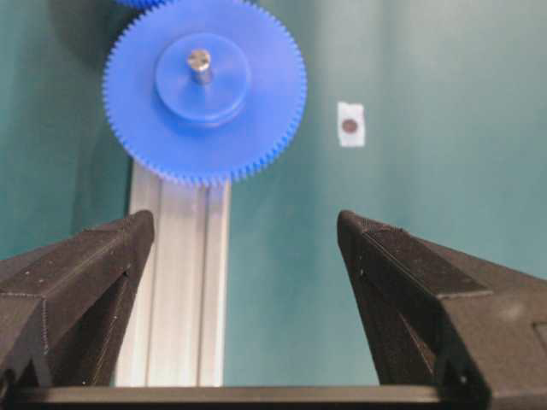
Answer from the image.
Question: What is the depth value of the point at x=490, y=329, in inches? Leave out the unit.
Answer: 3.5

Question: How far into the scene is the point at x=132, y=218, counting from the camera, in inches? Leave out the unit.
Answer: 6.0

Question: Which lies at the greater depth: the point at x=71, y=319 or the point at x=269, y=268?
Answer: point at x=269, y=268

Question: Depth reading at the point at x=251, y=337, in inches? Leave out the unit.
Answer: 13.1

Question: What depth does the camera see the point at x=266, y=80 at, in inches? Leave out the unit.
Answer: 12.5

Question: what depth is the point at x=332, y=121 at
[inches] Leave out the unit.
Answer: 14.4

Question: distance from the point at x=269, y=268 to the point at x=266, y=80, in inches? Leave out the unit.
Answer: 4.6

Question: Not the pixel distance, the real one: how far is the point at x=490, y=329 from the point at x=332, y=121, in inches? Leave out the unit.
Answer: 11.3

